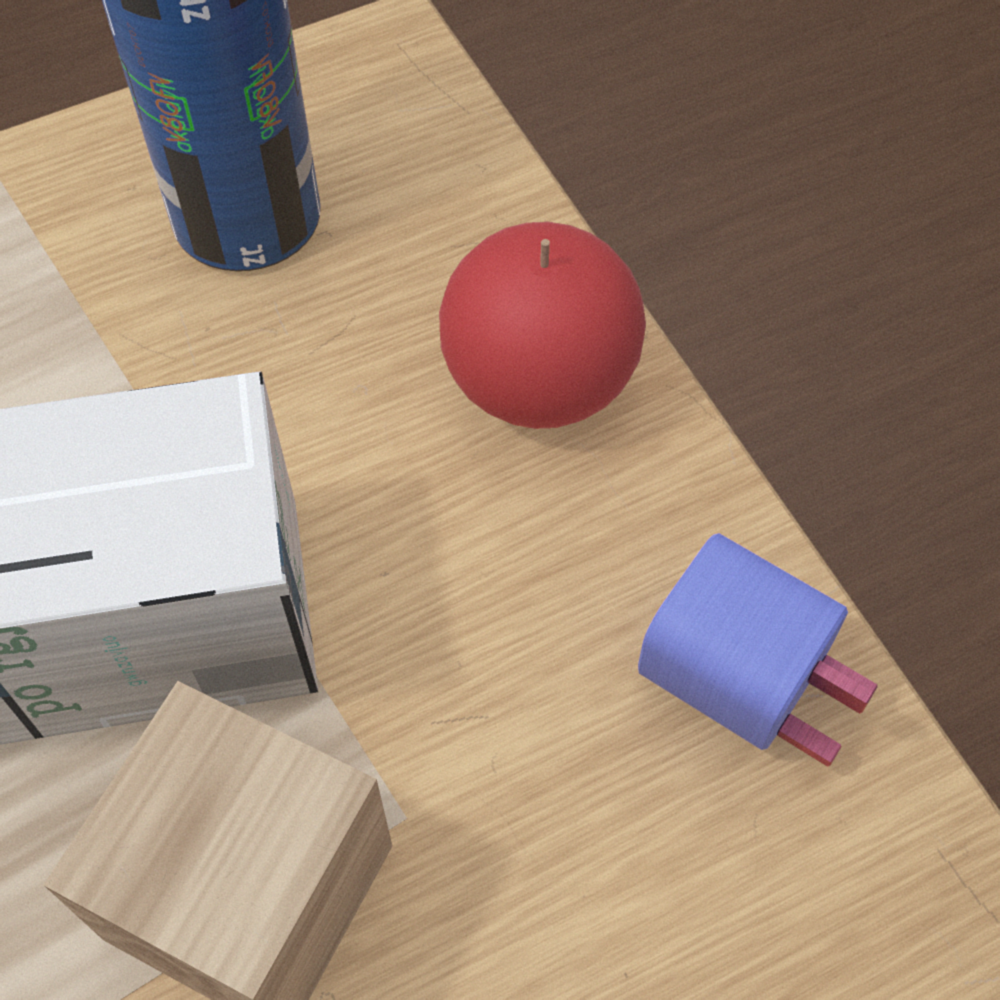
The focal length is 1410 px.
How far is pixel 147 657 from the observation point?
0.373 m

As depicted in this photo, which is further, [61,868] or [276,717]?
[276,717]

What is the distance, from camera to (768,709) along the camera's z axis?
1.238ft

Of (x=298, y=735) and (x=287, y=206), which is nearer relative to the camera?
(x=298, y=735)

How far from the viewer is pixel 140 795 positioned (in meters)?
0.340

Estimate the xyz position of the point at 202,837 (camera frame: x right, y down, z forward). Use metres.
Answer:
(-0.071, 0.080, 0.335)

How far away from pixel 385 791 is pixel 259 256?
193 mm

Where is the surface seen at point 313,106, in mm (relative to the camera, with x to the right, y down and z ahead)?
(-71, -149, 533)

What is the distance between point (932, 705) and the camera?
1.335 m

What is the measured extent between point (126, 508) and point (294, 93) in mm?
157

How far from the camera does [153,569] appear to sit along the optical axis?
35.2cm

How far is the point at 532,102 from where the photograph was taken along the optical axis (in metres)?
1.727

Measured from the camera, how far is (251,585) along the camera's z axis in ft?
1.149

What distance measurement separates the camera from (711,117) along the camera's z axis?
1.714 m

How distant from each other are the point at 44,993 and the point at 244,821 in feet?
0.287

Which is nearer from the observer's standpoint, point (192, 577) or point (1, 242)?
point (192, 577)

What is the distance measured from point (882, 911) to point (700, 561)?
107 mm
